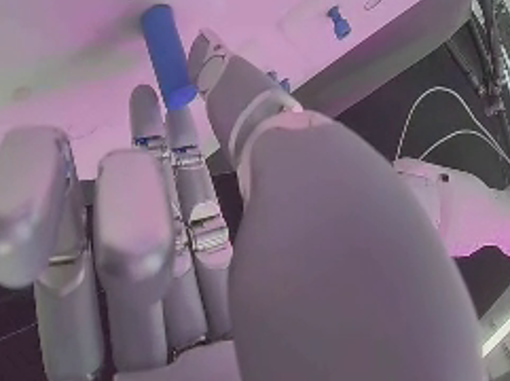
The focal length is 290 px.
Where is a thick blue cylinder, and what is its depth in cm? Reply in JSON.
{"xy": [159, 30], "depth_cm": 12.4}
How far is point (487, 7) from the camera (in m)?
0.537
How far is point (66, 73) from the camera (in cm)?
13.6
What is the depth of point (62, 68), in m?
0.132
